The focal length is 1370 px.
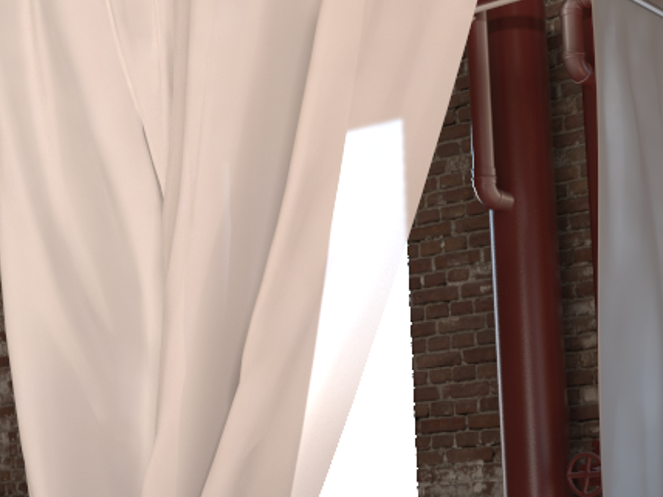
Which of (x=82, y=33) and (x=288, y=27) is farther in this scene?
(x=82, y=33)

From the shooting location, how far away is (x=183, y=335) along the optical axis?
54.3 inches

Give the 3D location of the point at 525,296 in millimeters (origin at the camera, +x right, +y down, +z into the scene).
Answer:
(712, 175, 4958)

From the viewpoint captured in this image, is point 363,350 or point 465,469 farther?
point 465,469

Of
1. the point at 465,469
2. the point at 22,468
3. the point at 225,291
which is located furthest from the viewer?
the point at 22,468

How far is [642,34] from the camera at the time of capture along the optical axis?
9.89 feet

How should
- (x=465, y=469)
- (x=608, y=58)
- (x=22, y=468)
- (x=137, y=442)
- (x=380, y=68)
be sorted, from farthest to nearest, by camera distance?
(x=22, y=468), (x=465, y=469), (x=608, y=58), (x=137, y=442), (x=380, y=68)

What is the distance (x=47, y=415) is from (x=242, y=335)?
0.79ft

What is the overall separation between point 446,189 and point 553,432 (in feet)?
4.03

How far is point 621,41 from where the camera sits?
2937 millimetres

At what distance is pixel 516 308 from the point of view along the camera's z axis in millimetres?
4965

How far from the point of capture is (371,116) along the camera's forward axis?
1.30 m

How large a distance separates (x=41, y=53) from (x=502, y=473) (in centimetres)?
368

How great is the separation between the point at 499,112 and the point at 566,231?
1.76ft

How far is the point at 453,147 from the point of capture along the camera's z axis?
18.5ft

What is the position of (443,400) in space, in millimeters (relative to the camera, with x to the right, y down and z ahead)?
(459, 616, 5521)

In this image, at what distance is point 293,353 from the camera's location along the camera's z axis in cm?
134

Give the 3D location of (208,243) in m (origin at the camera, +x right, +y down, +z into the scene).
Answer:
(-0.12, 0.00, 1.38)

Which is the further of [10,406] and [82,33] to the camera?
[10,406]

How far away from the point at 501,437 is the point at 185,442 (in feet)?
12.2

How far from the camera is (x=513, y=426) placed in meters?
4.91

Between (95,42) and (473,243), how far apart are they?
4019mm

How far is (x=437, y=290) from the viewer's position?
5.60 m
